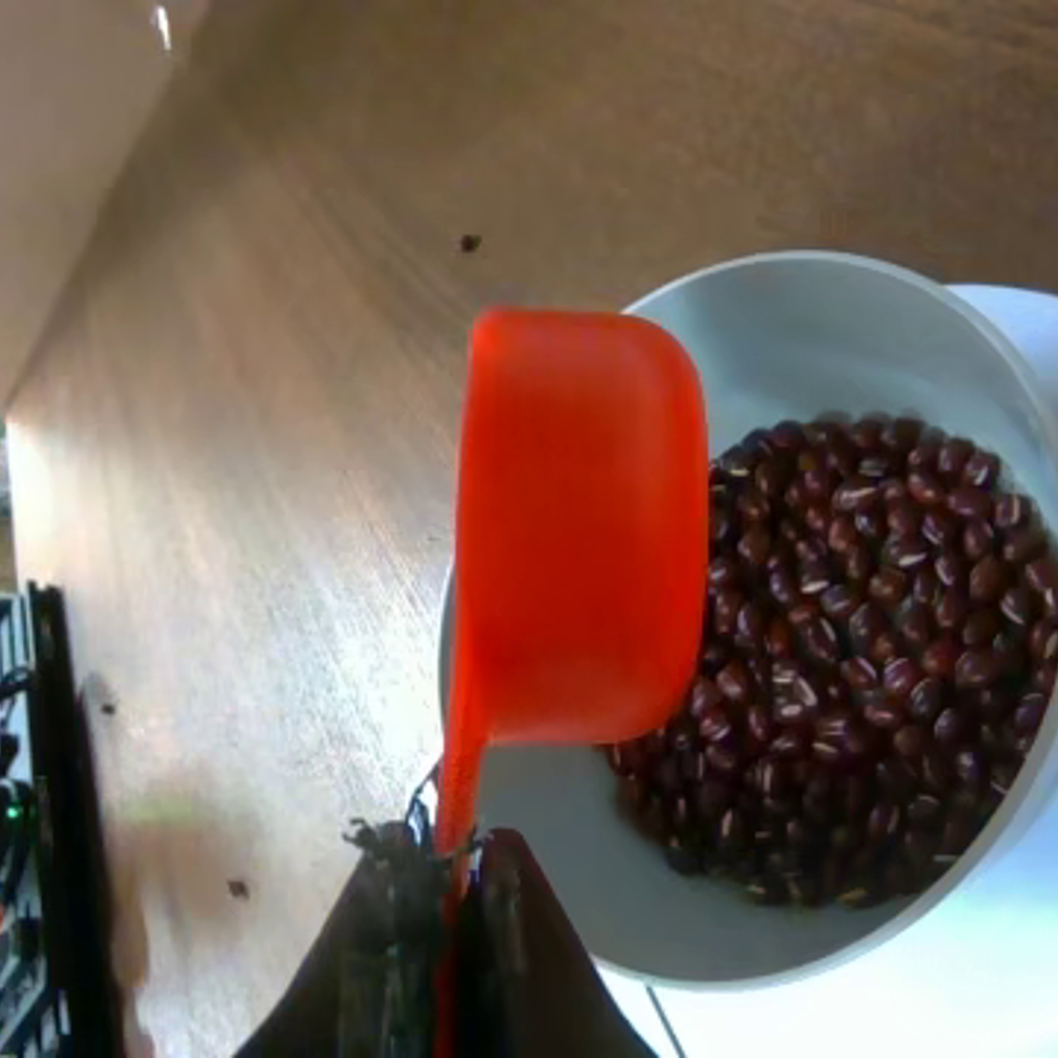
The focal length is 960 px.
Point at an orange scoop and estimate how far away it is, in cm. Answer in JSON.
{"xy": [580, 533], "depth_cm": 10.0}
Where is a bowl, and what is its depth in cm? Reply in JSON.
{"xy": [815, 333], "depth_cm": 17.1}
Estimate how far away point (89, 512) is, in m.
0.653
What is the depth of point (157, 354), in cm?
64.0
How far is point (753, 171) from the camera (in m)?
0.289
